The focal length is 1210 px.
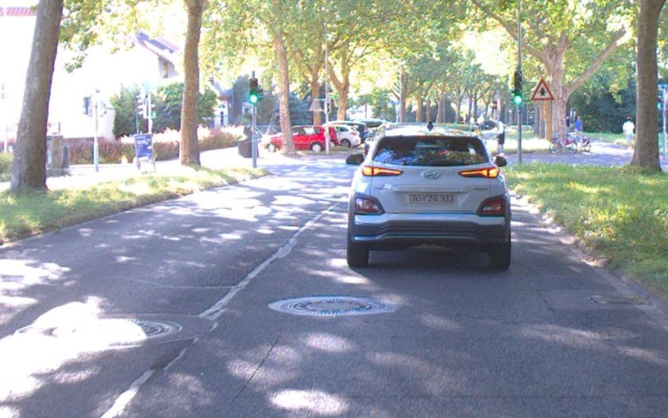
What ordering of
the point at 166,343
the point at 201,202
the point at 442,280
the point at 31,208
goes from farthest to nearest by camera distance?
the point at 201,202, the point at 31,208, the point at 442,280, the point at 166,343

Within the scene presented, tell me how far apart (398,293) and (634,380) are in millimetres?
4195

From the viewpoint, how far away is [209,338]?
9.09 m

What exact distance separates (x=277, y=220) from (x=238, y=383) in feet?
41.2

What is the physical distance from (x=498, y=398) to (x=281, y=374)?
150 centimetres

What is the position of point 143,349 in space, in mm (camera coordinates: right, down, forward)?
(-1336, 937, 8781)

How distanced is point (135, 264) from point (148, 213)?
26.7 ft

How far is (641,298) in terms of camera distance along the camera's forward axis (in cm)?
1110

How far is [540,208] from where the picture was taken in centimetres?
2165

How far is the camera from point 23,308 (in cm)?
1069

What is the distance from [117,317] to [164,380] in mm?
2602

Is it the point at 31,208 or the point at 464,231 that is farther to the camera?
the point at 31,208

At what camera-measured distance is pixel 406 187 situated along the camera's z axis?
1276 centimetres

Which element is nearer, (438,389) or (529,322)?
(438,389)

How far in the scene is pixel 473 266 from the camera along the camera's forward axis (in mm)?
13544

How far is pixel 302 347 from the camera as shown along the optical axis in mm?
8615

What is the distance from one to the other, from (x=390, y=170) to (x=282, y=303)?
2490mm

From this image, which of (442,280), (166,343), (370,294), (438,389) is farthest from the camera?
(442,280)

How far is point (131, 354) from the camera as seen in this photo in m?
8.58

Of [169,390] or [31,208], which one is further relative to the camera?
[31,208]

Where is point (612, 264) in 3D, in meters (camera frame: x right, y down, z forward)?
(3.04, 0.59, 13.06)

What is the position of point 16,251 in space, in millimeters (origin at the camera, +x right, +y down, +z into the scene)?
(-3955, 485, 15581)

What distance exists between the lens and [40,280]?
41.3 feet
